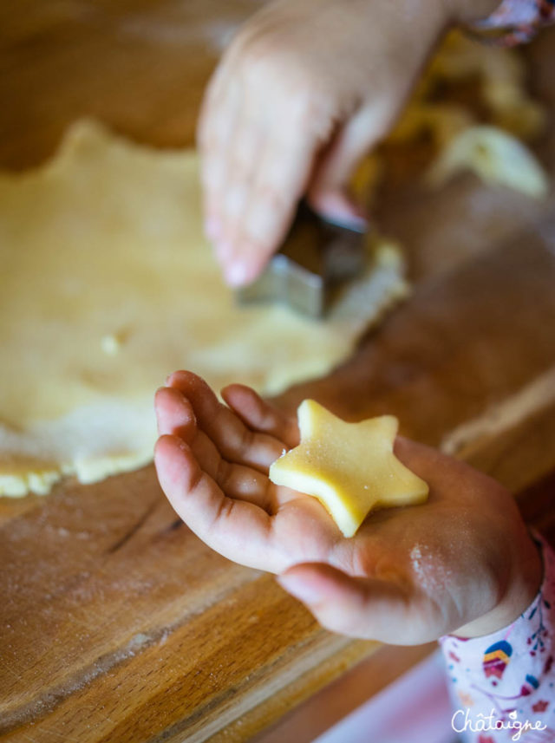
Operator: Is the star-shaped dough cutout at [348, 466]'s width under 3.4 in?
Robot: yes
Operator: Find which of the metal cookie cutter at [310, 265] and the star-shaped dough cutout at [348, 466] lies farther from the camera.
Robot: The metal cookie cutter sits farther back.
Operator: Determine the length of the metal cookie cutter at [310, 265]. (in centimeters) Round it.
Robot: It's 5 cm long.
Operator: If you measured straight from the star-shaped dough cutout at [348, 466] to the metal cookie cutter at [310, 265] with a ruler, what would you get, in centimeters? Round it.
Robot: Somewhere around 10 cm.
